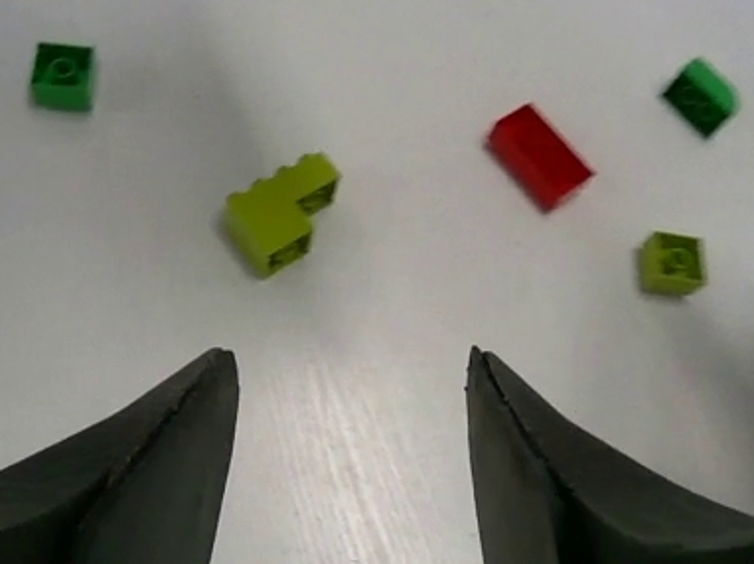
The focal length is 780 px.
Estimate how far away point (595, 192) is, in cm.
50.2
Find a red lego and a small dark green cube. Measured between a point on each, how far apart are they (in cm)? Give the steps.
Red lego: at (529, 148), depth ≈ 47.9 cm
Small dark green cube: at (64, 70), depth ≈ 44.4 cm
Gap in the image plane ≈ 27.8 cm
Depth gap = 47.9 - 44.4 = 3.5 cm
Total distance = √(gap in the image plane² + depth gap²) = √(27.8² + 3.5²) = 28.0 cm
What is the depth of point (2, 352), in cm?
38.7
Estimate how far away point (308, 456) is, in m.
0.397
